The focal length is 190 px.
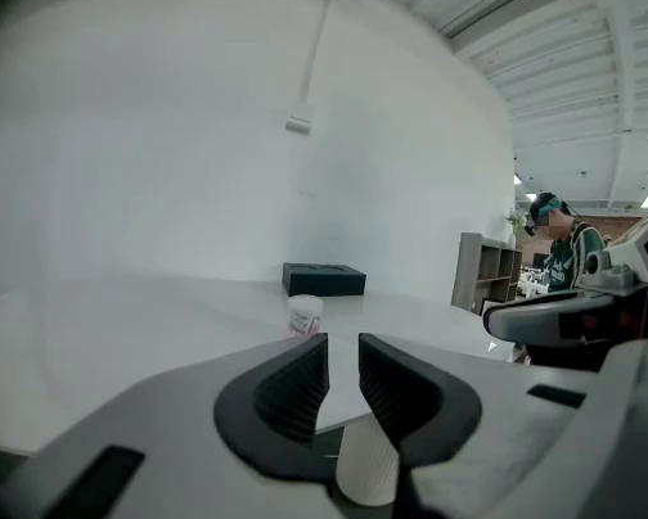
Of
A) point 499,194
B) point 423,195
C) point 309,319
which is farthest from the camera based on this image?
point 499,194

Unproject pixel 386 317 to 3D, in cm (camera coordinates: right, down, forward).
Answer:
(15.3, 14.9, 46.2)

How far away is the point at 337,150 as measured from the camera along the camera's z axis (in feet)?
2.17

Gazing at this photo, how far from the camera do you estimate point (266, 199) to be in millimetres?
616

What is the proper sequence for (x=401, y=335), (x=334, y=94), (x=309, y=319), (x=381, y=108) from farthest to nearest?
(x=381, y=108), (x=334, y=94), (x=401, y=335), (x=309, y=319)

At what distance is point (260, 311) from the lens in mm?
435

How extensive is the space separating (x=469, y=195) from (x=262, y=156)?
1.17 metres

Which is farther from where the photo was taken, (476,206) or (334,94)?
(476,206)

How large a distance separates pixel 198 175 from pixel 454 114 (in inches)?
54.05

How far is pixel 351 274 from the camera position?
598mm

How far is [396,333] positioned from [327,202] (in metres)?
0.49

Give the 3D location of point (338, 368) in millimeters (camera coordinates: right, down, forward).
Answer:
(19, 163, 274)

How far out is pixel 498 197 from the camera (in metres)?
1.10

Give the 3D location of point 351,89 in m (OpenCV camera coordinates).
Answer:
(0.097, -0.707, 0.627)

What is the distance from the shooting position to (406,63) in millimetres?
682

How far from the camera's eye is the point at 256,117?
55.1cm

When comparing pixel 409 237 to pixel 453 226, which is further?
pixel 453 226

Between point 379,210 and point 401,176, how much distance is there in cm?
20.0

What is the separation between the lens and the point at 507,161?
1123 millimetres

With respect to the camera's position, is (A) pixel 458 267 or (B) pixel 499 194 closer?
(A) pixel 458 267

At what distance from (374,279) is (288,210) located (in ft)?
1.47

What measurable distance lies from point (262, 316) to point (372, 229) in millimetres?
537

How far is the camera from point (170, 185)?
0.51 m
